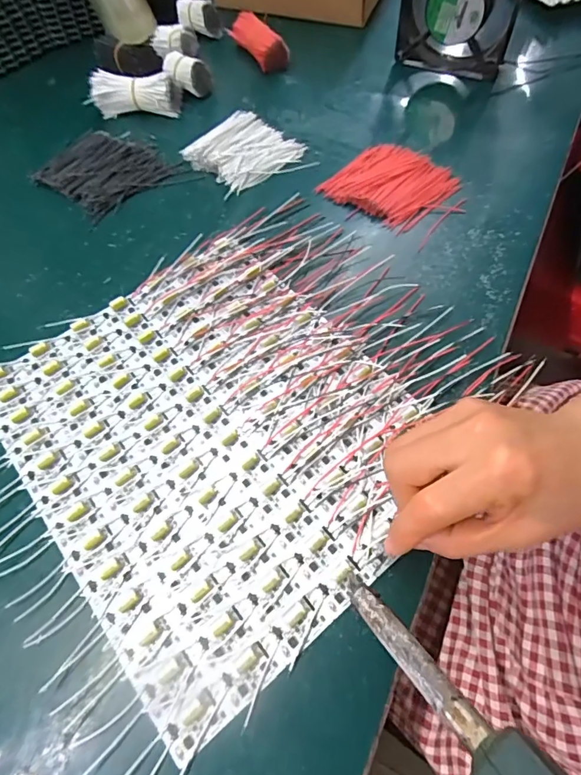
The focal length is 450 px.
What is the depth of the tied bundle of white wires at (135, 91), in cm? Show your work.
Edges: (89, 94), (182, 94)
Physical span ≈ 10.1 cm
Span in the image = 182 − 89 = 93 px
Distance = focal length × physical span / span in the image = 450 × 10.1 / 93 = 48.9 cm
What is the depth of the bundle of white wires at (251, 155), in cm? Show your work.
Edges: (225, 199), (304, 143)
Physical span ≈ 9.8 cm
Span in the image = √((304 − 225)² + (199 − 143)²) = 97 px
Distance = focal length × physical span / span in the image = 450 × 9.8 / 97 = 45.5 cm
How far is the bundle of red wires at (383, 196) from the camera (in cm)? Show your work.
Edges: (316, 188), (462, 210)
Physical span ≈ 14.0 cm
Span in the image = √((462 − 316)² + (210 − 188)²) = 148 px
Distance = focal length × physical span / span in the image = 450 × 14.0 / 148 = 42.6 cm
